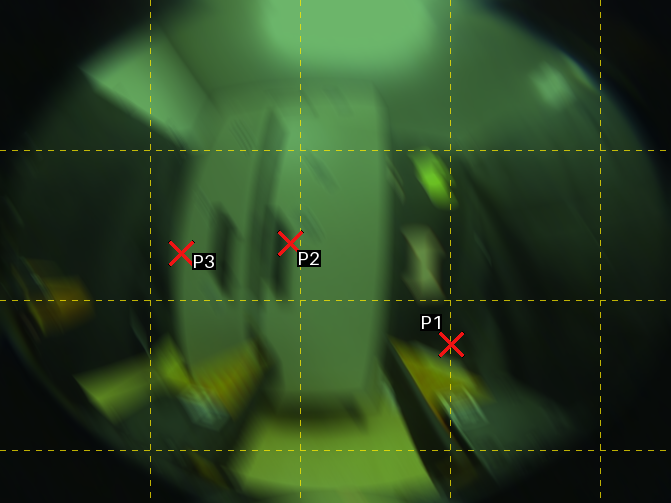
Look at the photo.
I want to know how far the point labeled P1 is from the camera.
95.2 cm.

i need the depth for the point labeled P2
38.3 cm.

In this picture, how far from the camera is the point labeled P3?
44.6 cm.

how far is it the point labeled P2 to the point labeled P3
29.8 cm.

